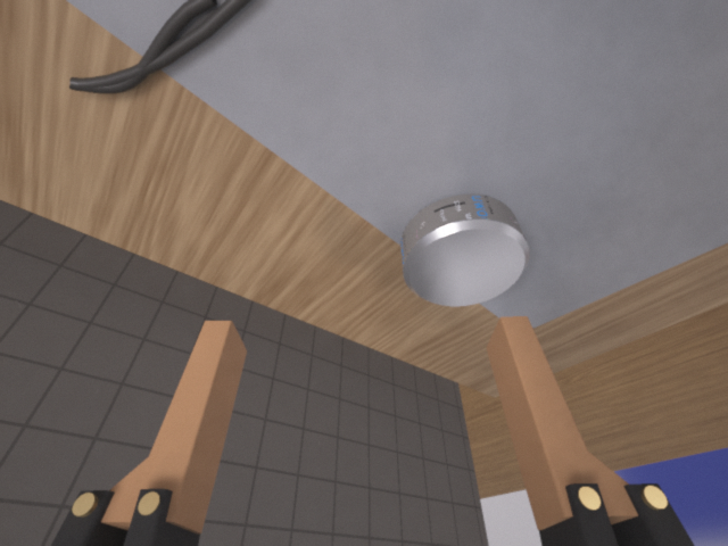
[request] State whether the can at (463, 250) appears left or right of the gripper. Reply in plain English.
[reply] Relative to the end effector, the can at (463, 250) falls on the right.
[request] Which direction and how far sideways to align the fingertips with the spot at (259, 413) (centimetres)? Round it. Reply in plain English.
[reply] Taken left-right from the claw, the spot at (259, 413) is located 10 cm left.
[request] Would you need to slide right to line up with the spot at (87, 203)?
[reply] no
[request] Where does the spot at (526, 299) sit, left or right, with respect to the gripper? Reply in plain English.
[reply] With respect to the fingers, the spot at (526, 299) is located on the right.
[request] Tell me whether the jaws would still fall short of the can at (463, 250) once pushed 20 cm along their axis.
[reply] no
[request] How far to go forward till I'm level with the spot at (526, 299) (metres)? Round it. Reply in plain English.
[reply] The remaining forward travel before the fingers are even with the spot at (526, 299) is 0.13 m.
